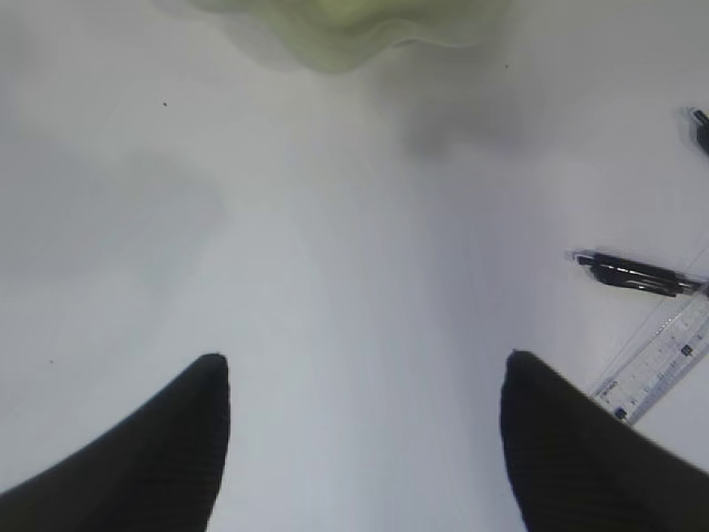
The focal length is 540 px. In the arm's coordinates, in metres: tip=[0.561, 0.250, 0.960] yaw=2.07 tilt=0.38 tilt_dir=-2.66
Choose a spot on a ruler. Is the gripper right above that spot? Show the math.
Ruler: at (666, 359)
Going straight down, the gripper lands at: (357, 307)
Offset right in the picture ≈ 0.173 m
Offset up in the picture ≈ -0.027 m
Picture right, in the arm's axes = (cos(yaw), sin(yaw)) = (cos(2.07), sin(2.07)) = (-0.479, 0.878)
Picture up, in the arm's axes = (-sin(yaw), cos(yaw)) = (-0.878, -0.479)
Move = offset right · picture right + offset up · picture up = 0.173 · (-0.479, 0.878) + (-0.027) · (-0.878, -0.479) = (-0.059, 0.165) m
Goal = tip + move = (0.561, 0.250) + (-0.059, 0.165) = (0.502, 0.415) m
Distance to move = √((-0.059)² + 0.165²) = 0.175 m
Lined up (within 0.02 m)? 0.175 ≥ 0.02, so no
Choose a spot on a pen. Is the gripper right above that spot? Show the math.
Pen: at (612, 270)
Going straight down, the gripper lands at: (357, 307)
Offset right in the picture ≈ 0.141 m
Offset up in the picture ≈ 0.022 m
Picture right, in the arm's axes = (cos(yaw), sin(yaw)) = (cos(2.07), sin(2.07)) = (-0.479, 0.878)
Picture up, in the arm's axes = (-sin(yaw), cos(yaw)) = (-0.878, -0.479)
Move = offset right · picture right + offset up · picture up = 0.141 · (-0.479, 0.878) + 0.022 · (-0.878, -0.479) = (-0.087, 0.113) m
Goal = tip + move = (0.561, 0.250) + (-0.087, 0.113) = (0.474, 0.363) m
Distance to move = √((-0.087)² + 0.113²) = 0.143 m
Lined up (within 0.02 m)? 0.143 ≥ 0.02, so no
